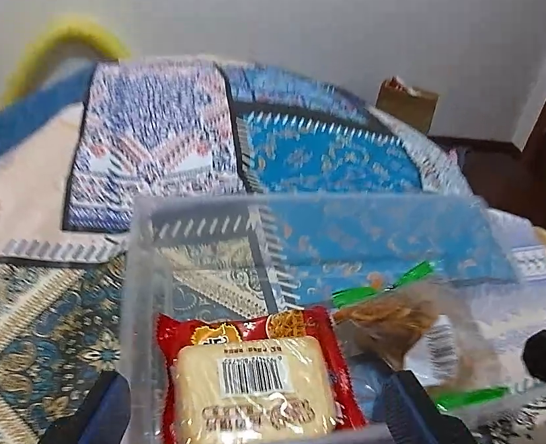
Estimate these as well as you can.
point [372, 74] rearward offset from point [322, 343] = 1.233 m
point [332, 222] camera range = 0.351 m
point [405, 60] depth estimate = 1.465 m
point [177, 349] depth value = 0.217 m
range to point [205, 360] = 0.190 m
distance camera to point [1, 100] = 1.059 m
